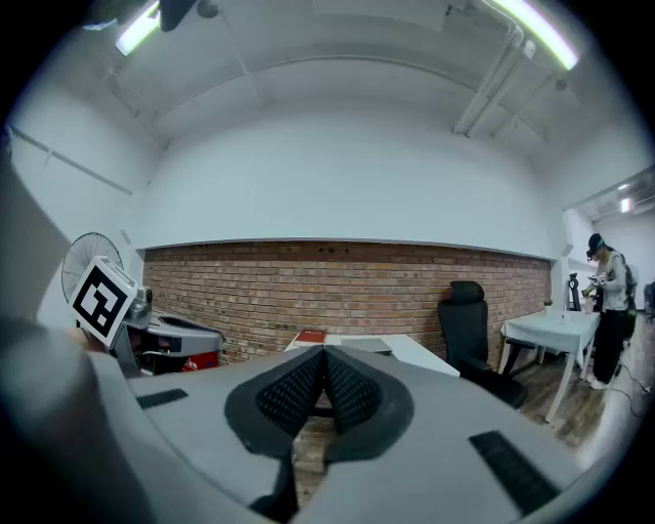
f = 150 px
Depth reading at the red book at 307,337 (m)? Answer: About 0.890 m.
